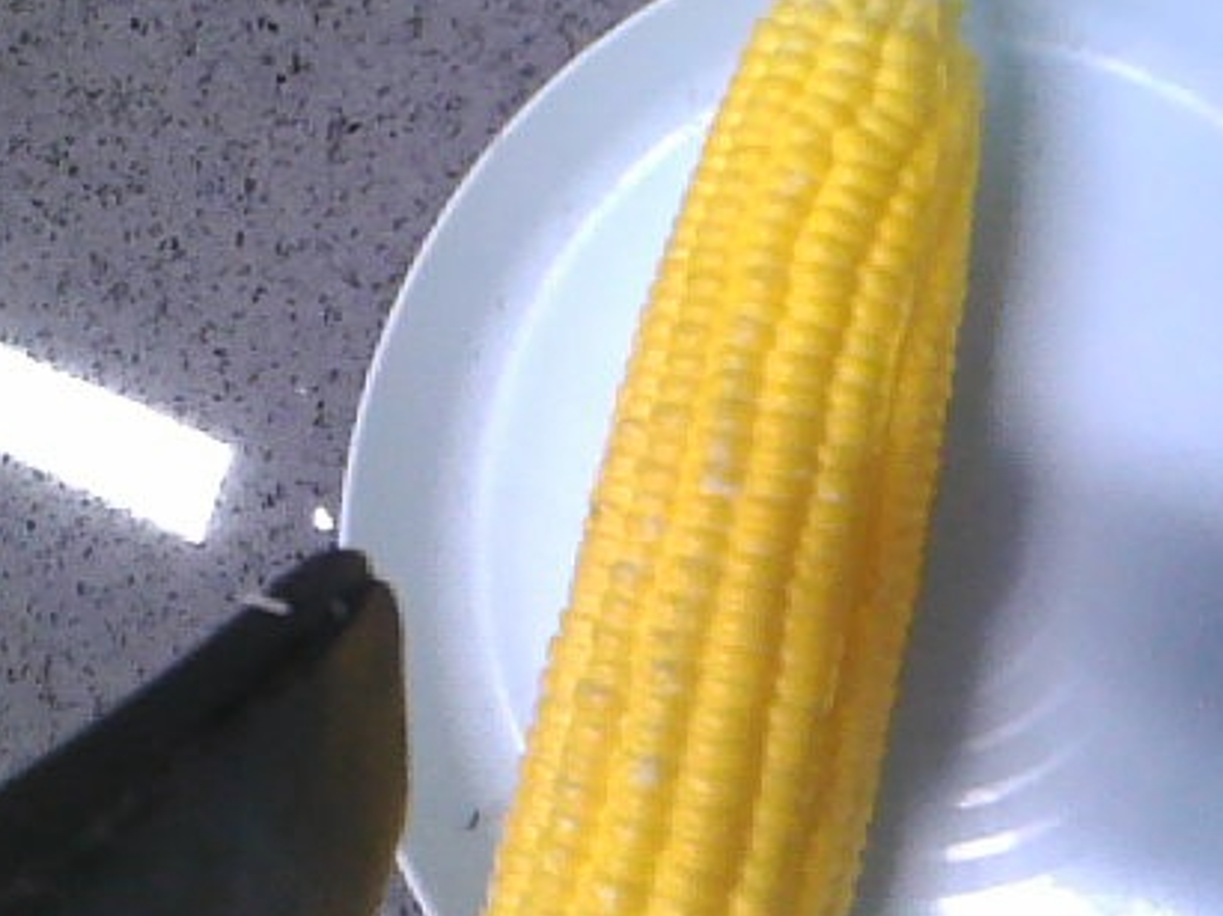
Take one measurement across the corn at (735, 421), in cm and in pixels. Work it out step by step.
True size ≈ 4.5 cm
Edge pixels: (620, 393), (935, 471)
Apparent size = √((935 - 620)² + (471 - 393)²) = 325 px
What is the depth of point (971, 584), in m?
0.22
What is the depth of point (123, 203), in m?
0.30
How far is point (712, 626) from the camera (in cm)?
18.5
